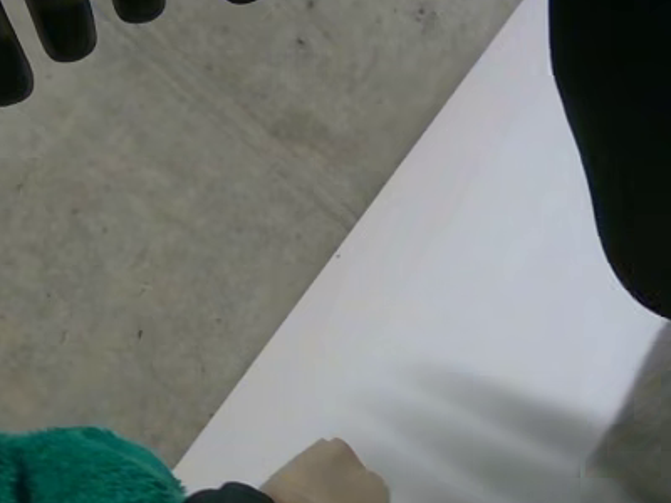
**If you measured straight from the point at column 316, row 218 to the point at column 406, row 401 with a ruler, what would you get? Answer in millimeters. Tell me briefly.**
That's roughly 304 millimeters.

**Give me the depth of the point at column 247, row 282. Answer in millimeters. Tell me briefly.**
Close to 611 millimeters.

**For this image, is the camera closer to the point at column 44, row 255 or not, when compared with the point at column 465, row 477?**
no

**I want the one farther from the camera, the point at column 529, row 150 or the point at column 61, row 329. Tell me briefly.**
It would be the point at column 61, row 329.

